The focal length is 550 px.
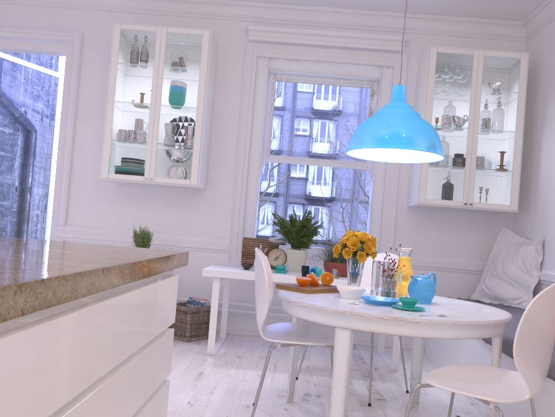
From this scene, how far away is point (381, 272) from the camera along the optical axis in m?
3.00

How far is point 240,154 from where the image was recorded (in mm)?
4946

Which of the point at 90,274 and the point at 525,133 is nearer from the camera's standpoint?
the point at 90,274

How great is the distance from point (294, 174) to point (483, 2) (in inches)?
165

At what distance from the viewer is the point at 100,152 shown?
5002mm

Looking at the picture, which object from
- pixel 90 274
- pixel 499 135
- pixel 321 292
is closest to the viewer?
pixel 90 274

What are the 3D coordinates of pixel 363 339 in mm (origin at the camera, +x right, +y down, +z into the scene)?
(753, 1149, 4820)

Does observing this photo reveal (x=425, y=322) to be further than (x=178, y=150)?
No

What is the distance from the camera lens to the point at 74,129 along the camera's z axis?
198 inches

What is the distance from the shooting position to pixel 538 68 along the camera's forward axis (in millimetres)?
4600

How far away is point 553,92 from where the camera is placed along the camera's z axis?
14.0ft

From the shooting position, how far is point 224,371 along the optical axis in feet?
11.6

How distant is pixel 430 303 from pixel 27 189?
4595mm

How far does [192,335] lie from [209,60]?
7.40 feet

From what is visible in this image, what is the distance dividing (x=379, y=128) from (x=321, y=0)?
2.27 meters

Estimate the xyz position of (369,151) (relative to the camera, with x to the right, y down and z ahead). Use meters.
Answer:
(0.57, -0.35, 3.41)

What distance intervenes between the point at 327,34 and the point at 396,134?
225 centimetres

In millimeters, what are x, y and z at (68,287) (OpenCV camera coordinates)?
(-327, 124, 868)

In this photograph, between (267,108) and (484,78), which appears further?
(267,108)

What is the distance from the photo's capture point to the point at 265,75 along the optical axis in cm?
501

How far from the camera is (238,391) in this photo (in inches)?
123

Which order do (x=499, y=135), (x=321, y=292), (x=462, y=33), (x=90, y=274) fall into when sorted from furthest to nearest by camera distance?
(x=462, y=33)
(x=499, y=135)
(x=321, y=292)
(x=90, y=274)

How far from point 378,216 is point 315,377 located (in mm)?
1820
